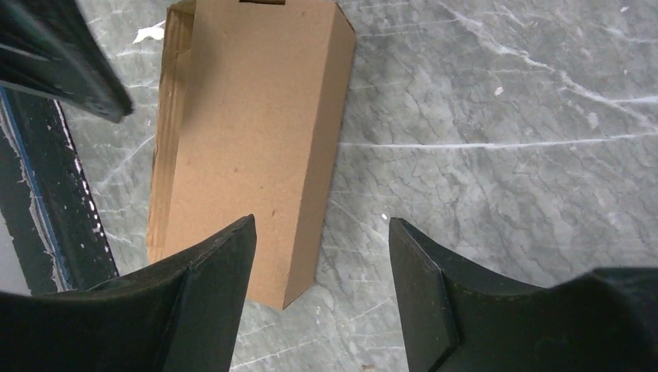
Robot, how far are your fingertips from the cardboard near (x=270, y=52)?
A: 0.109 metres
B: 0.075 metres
A
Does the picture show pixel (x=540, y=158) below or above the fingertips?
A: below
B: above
B
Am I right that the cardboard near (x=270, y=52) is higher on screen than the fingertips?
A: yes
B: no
A
